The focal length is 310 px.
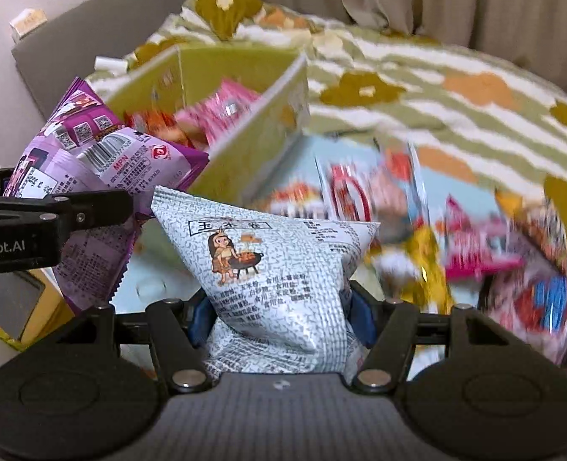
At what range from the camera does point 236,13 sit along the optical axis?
3.406ft

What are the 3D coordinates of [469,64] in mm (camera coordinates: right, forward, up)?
(651, 837, 565)

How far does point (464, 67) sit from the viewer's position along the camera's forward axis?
836 millimetres

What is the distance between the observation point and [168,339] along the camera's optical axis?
7.3 centimetres

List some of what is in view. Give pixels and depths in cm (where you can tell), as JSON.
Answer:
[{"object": "pink packet", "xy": [221, 117], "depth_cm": 41.3}, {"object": "box", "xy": [250, 138], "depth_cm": 32.3}, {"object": "light blue flowered table", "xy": [318, 155]}]

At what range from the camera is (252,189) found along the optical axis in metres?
0.381

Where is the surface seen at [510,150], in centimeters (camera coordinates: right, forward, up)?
(58.9, 63.9, 19.9)

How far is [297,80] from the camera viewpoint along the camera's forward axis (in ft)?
1.218

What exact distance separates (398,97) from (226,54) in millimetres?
541

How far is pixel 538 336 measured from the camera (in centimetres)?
19.3

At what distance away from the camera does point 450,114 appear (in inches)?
28.30

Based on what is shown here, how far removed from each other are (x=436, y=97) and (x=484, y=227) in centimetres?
65.1

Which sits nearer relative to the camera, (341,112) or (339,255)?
(339,255)

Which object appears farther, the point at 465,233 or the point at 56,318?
the point at 56,318

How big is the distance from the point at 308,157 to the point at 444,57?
0.849 m

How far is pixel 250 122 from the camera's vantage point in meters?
0.306

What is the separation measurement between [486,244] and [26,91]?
151.3 cm

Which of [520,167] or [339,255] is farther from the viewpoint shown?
[520,167]
